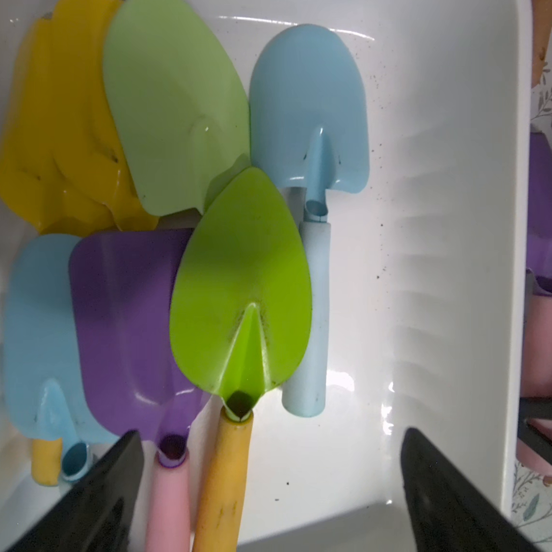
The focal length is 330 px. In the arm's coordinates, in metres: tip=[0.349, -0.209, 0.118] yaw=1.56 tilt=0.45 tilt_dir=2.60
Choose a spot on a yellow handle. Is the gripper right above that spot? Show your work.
Yellow handle: at (224, 483)
Spot straight below the gripper: (241, 370)
Gap right in the picture ~ -0.007 m
Gap up in the picture ~ -0.056 m
Picture right, in the arm's axes = (cos(yaw), sin(yaw)) = (cos(1.56), sin(1.56)) = (0.011, 1.000)
Picture up, in the arm's axes = (-sin(yaw), cos(yaw)) = (-1.000, 0.011)
Move = gap right * picture right + gap up * picture up = -0.007 * (0.011, 1.000) + (-0.056) * (-1.000, 0.011) = (0.056, -0.008) m
New position = tip + move = (0.349, -0.209) + (0.056, -0.008) = (0.405, -0.217) m
Length of the move = sqrt(0.056**2 + (-0.008)**2) = 0.057 m
Lined up (within 0.02 m)? 0.057 >= 0.02, so no
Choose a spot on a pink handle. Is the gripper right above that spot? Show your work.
Pink handle: at (169, 507)
Spot straight below the gripper: (241, 370)
Gap right in the picture ~ -0.034 m
Gap up in the picture ~ -0.065 m
Picture right, in the arm's axes = (cos(yaw), sin(yaw)) = (cos(1.56), sin(1.56)) = (0.011, 1.000)
Picture up, in the arm's axes = (-sin(yaw), cos(yaw)) = (-1.000, 0.011)
Move = gap right * picture right + gap up * picture up = -0.034 * (0.011, 1.000) + (-0.065) * (-1.000, 0.011) = (0.065, -0.035) m
New position = tip + move = (0.349, -0.209) + (0.065, -0.035) = (0.414, -0.244) m
Length of the move = sqrt(0.065**2 + (-0.035)**2) = 0.074 m
Lined up (within 0.02 m)? 0.074 >= 0.02, so no
